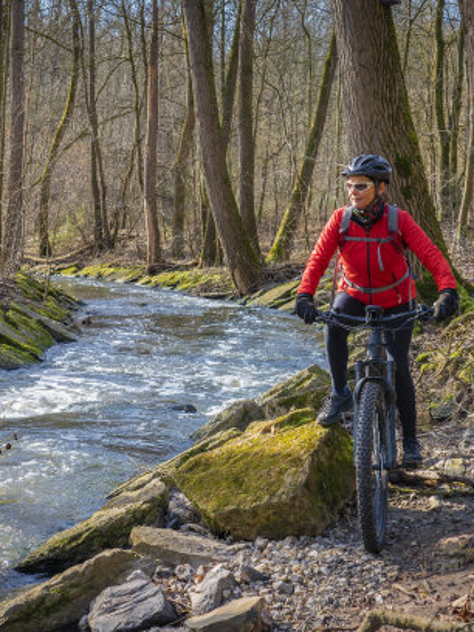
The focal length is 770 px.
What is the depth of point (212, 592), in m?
3.756
